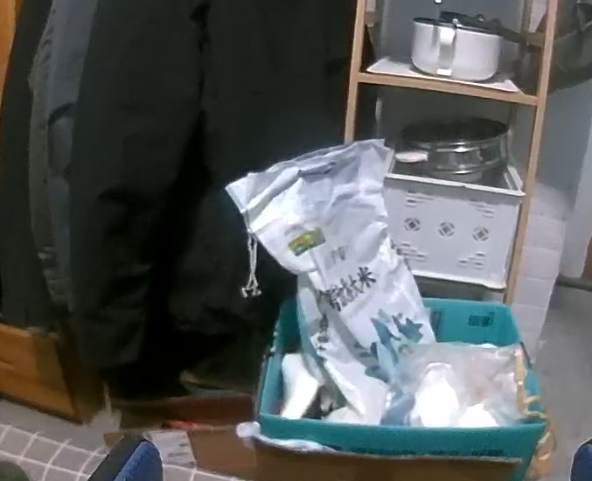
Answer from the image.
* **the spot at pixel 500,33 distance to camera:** 77.6 cm.
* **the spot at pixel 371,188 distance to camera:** 71.5 cm.
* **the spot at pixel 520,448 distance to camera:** 57.4 cm.
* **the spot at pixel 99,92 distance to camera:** 63.0 cm.
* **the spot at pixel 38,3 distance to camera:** 67.2 cm.
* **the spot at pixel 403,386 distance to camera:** 64.3 cm.
